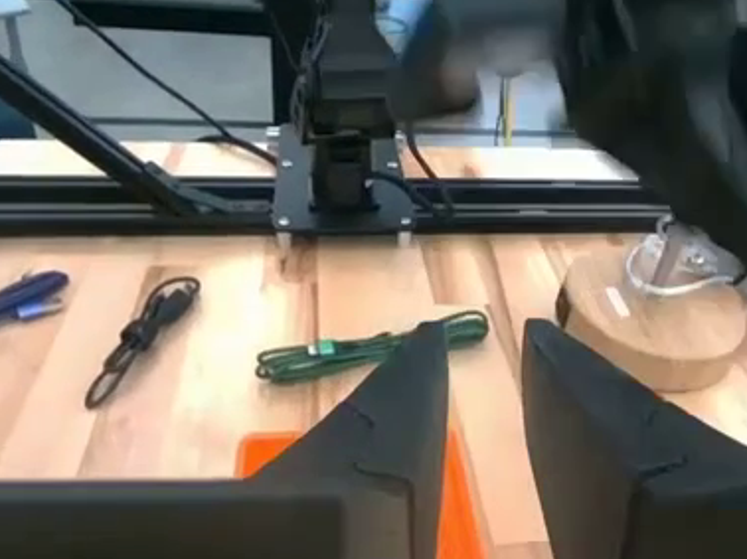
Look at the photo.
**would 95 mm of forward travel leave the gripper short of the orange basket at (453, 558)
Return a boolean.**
true

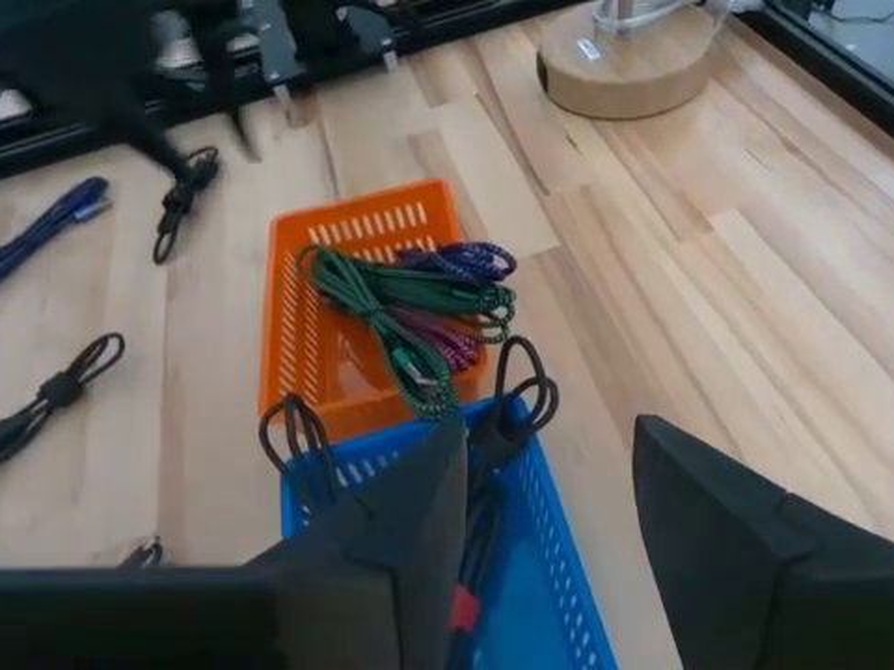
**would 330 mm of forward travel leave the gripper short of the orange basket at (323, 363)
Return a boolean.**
false

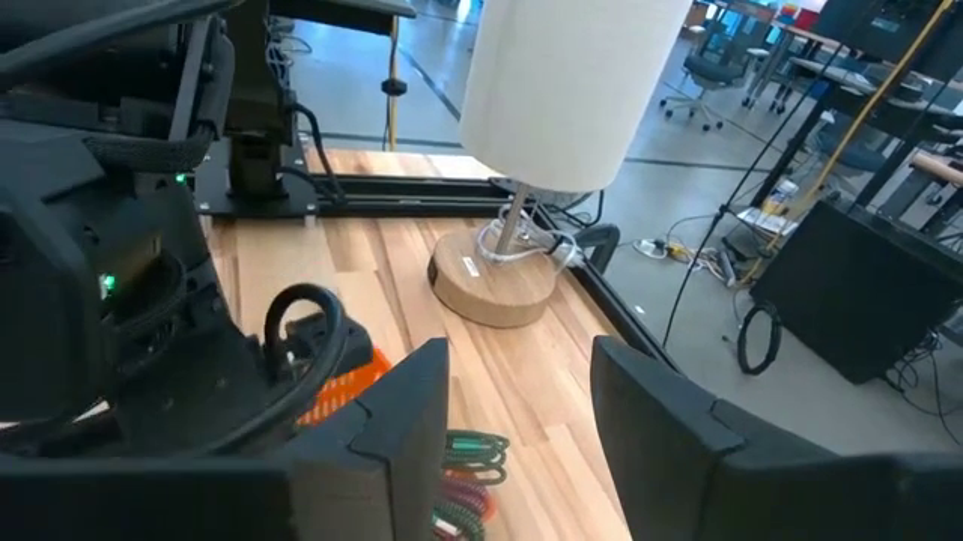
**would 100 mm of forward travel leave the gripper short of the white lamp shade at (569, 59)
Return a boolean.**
true

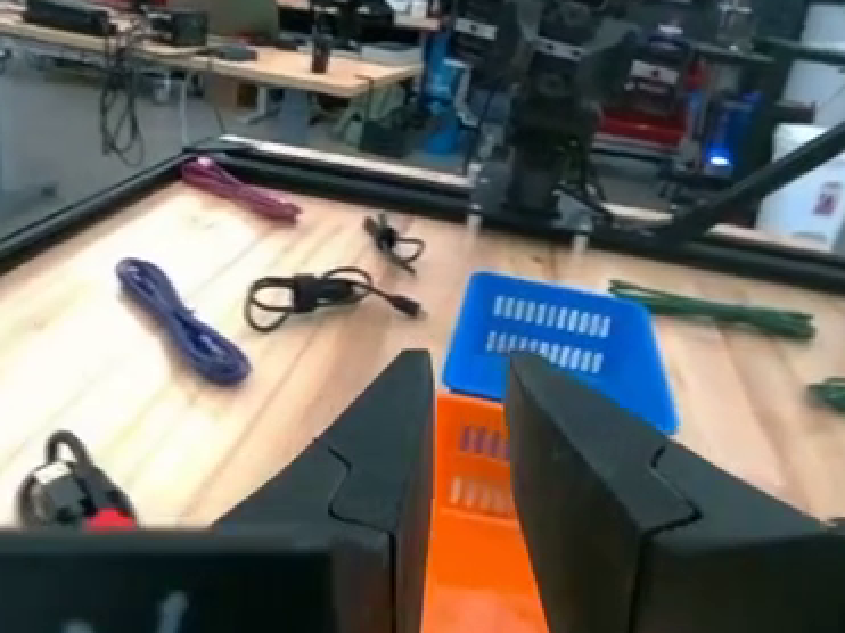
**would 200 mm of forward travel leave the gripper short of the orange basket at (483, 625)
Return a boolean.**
false

